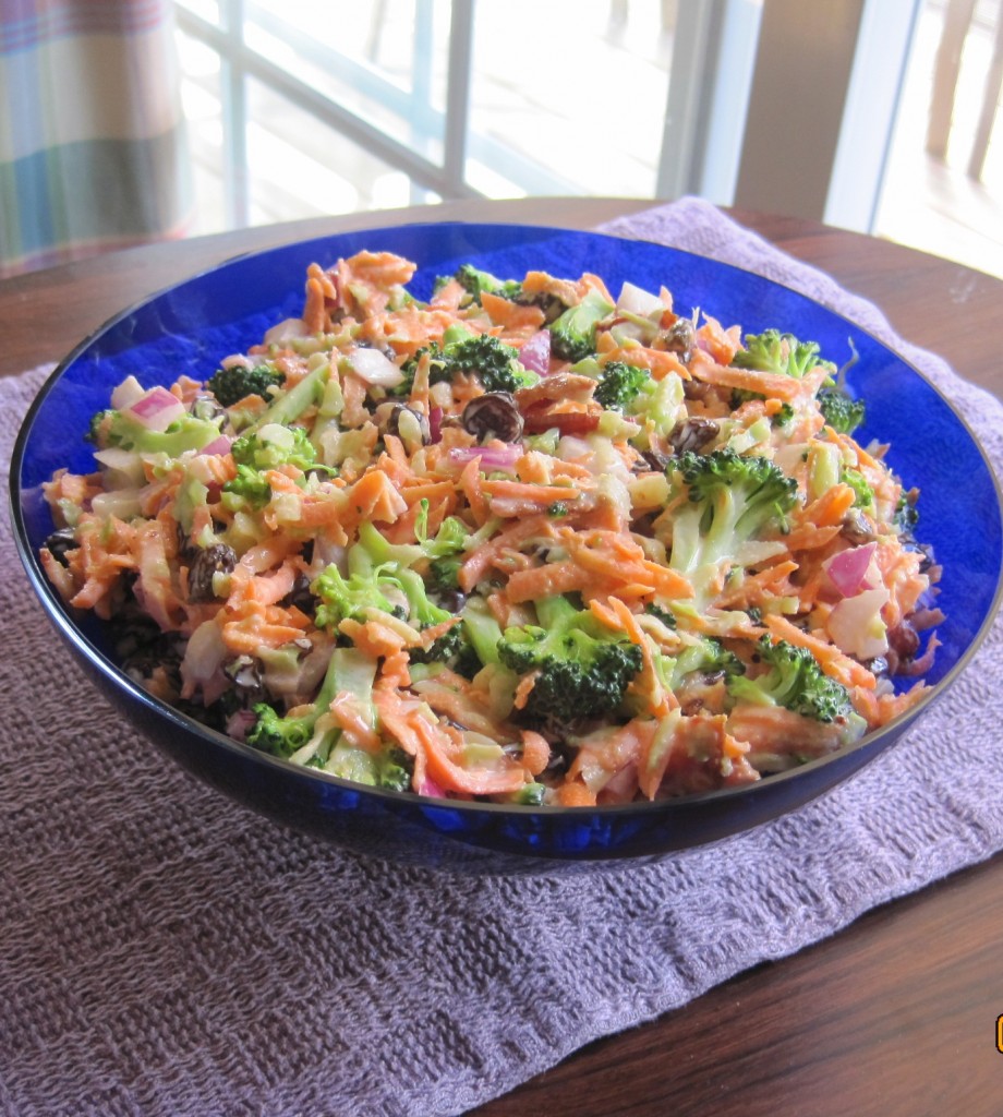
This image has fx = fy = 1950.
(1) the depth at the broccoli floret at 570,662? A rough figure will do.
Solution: Approx. 47 cm.
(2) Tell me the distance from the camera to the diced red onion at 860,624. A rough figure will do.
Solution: Approx. 50 cm.
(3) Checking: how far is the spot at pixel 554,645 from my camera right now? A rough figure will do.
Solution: Approx. 48 cm.
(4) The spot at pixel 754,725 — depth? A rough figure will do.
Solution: Approx. 47 cm.
